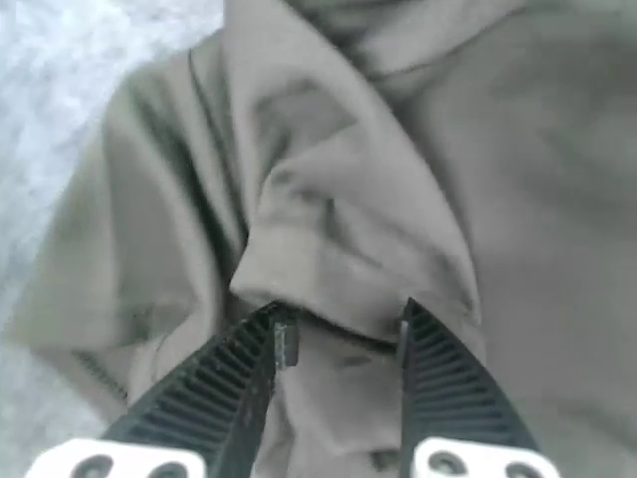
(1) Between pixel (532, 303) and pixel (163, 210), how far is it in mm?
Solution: Around 106 mm.
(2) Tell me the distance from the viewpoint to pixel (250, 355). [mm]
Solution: Pixel (250, 355) sits about 103 mm away.
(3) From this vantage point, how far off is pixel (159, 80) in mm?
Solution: I'd estimate 111 mm.
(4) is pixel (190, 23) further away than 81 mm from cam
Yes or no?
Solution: Yes.
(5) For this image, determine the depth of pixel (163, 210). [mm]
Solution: 122 mm or so.
